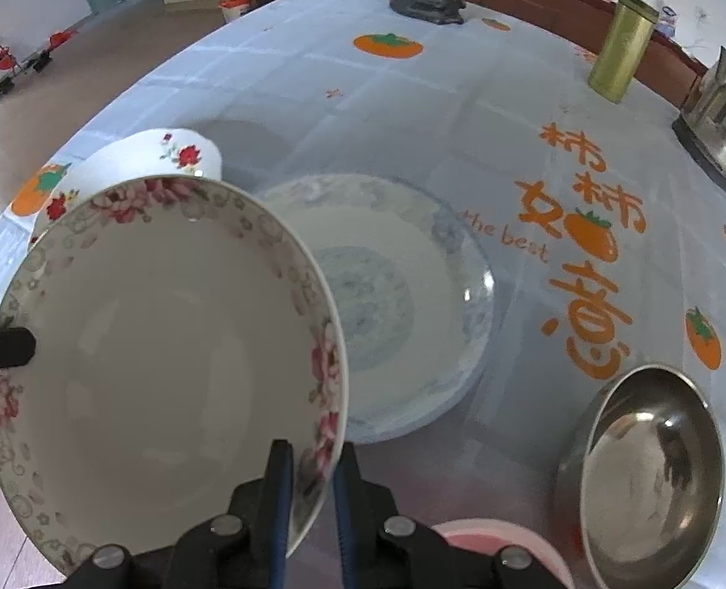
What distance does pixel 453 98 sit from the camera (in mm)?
365

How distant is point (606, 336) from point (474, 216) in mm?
131

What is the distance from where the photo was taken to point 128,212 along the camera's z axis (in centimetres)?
14.2

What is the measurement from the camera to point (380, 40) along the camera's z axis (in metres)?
0.438

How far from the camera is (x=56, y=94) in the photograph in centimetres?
211.5

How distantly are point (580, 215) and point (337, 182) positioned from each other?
21.1 centimetres

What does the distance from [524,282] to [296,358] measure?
0.185 metres

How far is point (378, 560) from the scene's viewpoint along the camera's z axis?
0.064 metres

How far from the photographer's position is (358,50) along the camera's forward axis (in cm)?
41.8

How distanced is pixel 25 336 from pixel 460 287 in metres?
0.236

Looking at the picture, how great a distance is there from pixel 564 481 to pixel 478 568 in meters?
0.123

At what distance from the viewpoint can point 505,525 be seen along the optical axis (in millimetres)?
131

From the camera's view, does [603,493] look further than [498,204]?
No

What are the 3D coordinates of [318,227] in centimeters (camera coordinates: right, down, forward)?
(-2.8, -4.4, 24.8)

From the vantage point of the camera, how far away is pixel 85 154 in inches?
12.79

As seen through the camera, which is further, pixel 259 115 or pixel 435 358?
pixel 259 115

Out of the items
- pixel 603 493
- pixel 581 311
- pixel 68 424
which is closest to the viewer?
pixel 68 424

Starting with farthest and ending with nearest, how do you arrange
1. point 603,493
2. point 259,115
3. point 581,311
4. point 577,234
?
point 259,115, point 577,234, point 581,311, point 603,493

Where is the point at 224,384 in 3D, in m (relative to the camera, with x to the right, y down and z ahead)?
(-0.054, 0.034, 0.138)

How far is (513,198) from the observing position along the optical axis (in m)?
0.292

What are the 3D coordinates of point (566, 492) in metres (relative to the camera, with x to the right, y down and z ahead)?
(0.103, 0.090, 0.149)

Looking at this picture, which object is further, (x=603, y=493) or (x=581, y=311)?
(x=581, y=311)

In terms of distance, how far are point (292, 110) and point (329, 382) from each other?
1.020 ft
